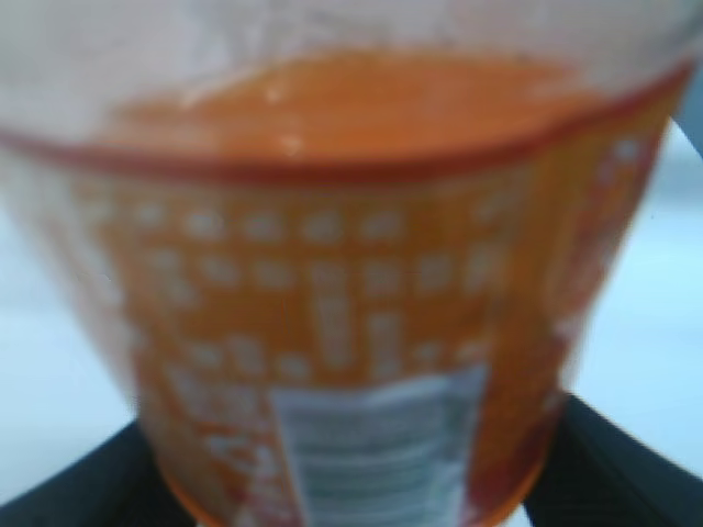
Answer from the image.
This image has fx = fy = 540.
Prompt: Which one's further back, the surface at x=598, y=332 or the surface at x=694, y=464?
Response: The surface at x=598, y=332.

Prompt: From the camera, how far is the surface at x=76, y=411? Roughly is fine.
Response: 0.18 m.

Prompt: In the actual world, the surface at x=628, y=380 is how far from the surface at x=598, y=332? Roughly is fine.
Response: 0.02 m.

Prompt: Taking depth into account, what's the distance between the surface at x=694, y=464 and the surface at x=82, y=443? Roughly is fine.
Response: 0.19 m.

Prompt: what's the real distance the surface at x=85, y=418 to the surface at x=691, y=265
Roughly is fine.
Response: 0.23 m.

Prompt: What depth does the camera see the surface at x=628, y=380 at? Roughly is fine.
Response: 0.18 m.

